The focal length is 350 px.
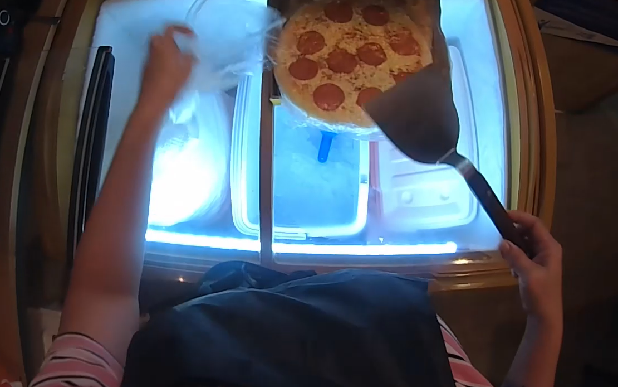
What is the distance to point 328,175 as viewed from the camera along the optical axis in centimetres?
98.0

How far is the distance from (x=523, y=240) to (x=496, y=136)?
325 mm

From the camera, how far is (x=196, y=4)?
0.386 m

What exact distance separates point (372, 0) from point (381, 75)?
13.1 centimetres

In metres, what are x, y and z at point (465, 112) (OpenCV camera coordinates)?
(0.348, -0.176, 0.692)

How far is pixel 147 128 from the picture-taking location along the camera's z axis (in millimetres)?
322

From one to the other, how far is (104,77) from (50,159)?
0.663ft

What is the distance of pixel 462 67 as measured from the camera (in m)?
0.705

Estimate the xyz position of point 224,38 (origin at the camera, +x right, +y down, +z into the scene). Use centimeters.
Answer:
(-10.7, -19.5, 39.4)

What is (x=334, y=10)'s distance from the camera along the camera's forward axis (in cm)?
46.7

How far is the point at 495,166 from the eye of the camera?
58.5 centimetres

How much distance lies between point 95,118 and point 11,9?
0.403m

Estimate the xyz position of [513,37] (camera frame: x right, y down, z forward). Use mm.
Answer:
(374, -274, 493)

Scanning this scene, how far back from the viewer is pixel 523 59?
488mm

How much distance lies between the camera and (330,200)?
956mm

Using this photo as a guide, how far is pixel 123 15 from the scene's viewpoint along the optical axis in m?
0.611

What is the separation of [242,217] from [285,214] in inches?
8.72
